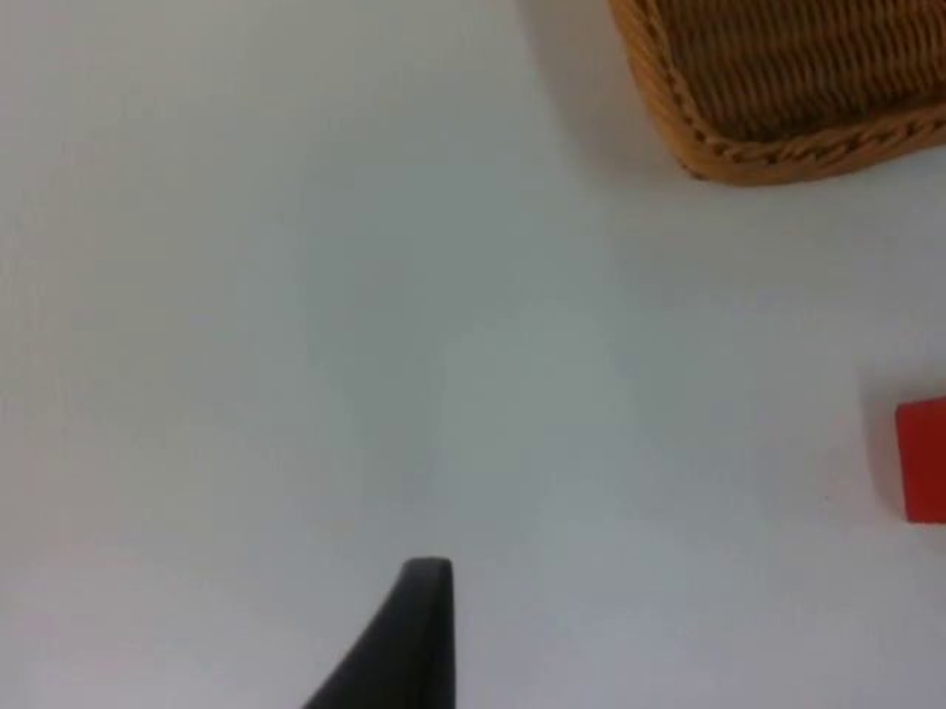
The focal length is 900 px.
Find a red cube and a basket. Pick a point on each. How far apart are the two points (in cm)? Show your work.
Red cube: at (921, 421), depth ~ 35.7 cm
Basket: at (766, 92), depth ~ 37.9 cm
Gap in the image plane ~ 14.6 cm
Depth gap = 37.9 - 35.7 = 2.2 cm
Total distance = sqrt(gap in the image plane**2 + depth gap**2) = sqrt(14.6**2 + 2.2**2) = 14.8 cm
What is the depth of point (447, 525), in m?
0.347
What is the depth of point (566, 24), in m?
0.386
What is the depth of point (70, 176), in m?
0.353
